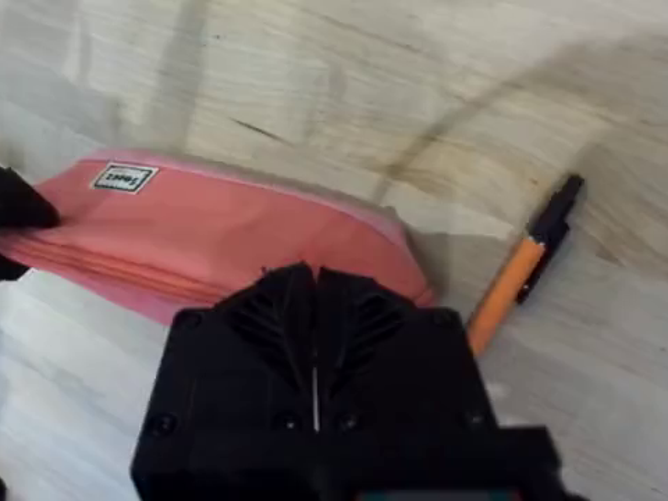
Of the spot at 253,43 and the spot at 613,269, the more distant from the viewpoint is the spot at 253,43.
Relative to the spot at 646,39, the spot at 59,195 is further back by 6.0 cm.
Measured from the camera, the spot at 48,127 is 34.2 cm away.
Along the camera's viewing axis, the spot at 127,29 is 30.2 cm out.
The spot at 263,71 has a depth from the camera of 27.6 cm.
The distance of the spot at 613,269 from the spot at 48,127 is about 35.3 cm.
